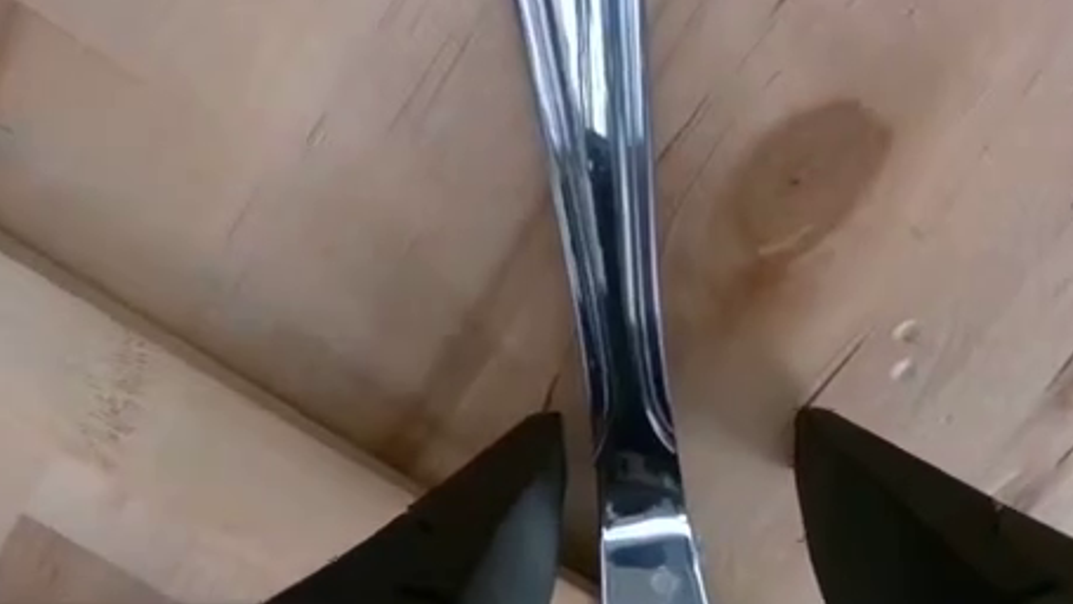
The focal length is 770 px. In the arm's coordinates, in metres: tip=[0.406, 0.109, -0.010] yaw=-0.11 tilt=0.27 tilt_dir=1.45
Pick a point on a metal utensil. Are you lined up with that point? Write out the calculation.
Metal utensil: pixel (602, 307)
Spot straight below the gripper: (690, 437)
Error right in the image ≈ -0.012 m
Error up in the image ≈ 0.020 m
Image right, in the arm's axes = (cos(yaw), sin(yaw)) = (cos(-0.11), sin(-0.11)) = (0.994, -0.110)
Image up, in the arm's axes = (-sin(yaw), cos(yaw)) = (0.110, 0.994)
Move = error right * image right + error up * image up = -0.012 * (0.994, -0.110) + 0.020 * (0.110, 0.994) = (-0.010, 0.021) m
Target = tip + move = (0.406, 0.109) + (-0.010, 0.021) = (0.396, 0.130) m
Length of the move = sqrt((-0.010)^2 + 0.021^2) = 0.023 m
Lined up (within 0.02 m)? 0.023 >= 0.02, so no
